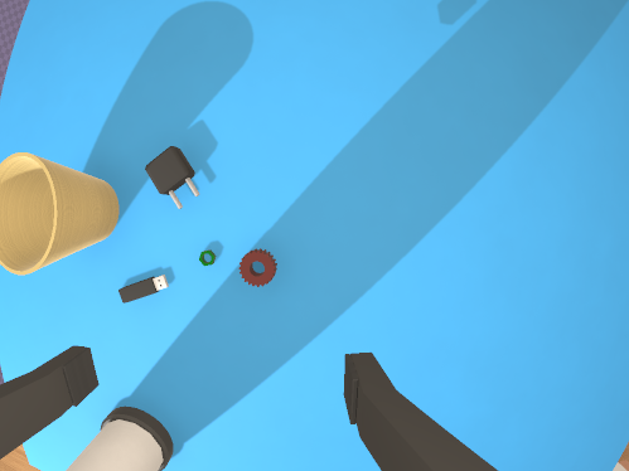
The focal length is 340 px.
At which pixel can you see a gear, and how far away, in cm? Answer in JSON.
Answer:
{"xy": [253, 275], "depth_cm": 28.0}

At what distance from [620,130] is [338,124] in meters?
0.374

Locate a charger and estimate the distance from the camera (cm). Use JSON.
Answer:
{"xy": [172, 173], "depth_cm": 26.5}

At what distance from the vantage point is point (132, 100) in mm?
279

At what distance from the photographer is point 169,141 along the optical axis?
0.929ft

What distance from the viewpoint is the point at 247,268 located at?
277mm

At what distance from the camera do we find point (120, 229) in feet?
0.944

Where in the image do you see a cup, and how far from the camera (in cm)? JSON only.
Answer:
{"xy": [32, 212], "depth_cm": 22.9}

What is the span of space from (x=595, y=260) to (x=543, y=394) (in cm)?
17.3

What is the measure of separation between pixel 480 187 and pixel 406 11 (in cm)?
18.9

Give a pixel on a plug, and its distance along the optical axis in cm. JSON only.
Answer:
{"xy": [143, 289], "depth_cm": 28.4}

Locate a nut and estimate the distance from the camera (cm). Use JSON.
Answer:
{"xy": [203, 261], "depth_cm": 28.7}

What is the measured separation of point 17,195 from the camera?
207 mm

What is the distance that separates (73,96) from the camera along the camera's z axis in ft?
0.903

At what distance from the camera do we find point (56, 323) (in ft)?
0.961

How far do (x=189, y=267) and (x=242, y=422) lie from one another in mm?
170

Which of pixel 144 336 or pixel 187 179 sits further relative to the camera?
pixel 144 336

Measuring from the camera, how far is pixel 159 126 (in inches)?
11.09

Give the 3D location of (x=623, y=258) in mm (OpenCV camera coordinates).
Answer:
(397, 20, 304)

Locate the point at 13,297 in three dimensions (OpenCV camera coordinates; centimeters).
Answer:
(-36.7, 6.9, 28.9)
